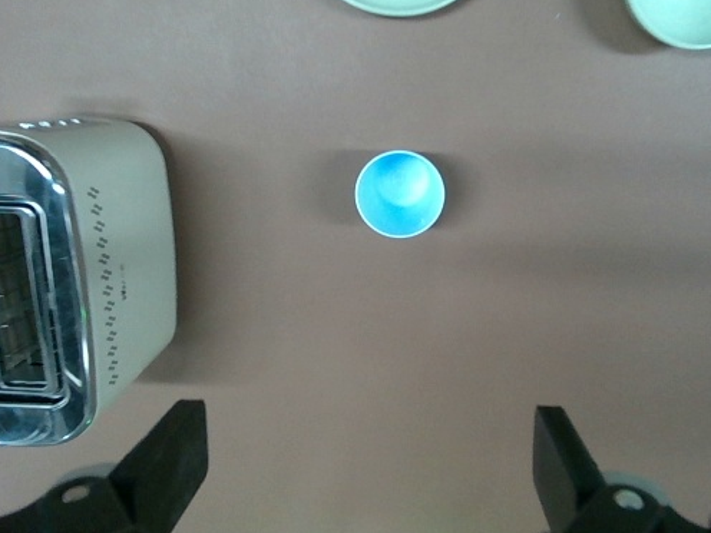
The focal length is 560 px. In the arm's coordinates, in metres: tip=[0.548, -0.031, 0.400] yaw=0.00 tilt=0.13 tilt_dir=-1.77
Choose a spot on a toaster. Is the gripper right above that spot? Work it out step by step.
Toaster: at (59, 308)
Spot straight below the gripper: (405, 204)
Error right in the image ≈ -0.255 m
Error up in the image ≈ -0.047 m
Image right, in the arm's axes = (cos(yaw), sin(yaw)) = (cos(0.00), sin(0.00)) = (1.000, 0.000)
Image up, in the arm's axes = (-sin(yaw), cos(yaw)) = (0.000, 1.000)
Move = error right × image right + error up × image up = -0.255 × (1.000, 0.000) + (-0.047) × (0.000, 1.000) = (-0.255, -0.047) m
Goal = tip + move = (0.548, -0.031) + (-0.255, -0.047) = (0.293, -0.078) m
Length of the move = √((-0.255)² + (-0.047)²) = 0.259 m
Lined up (within 0.02 m)? 0.259 ≥ 0.02, so no
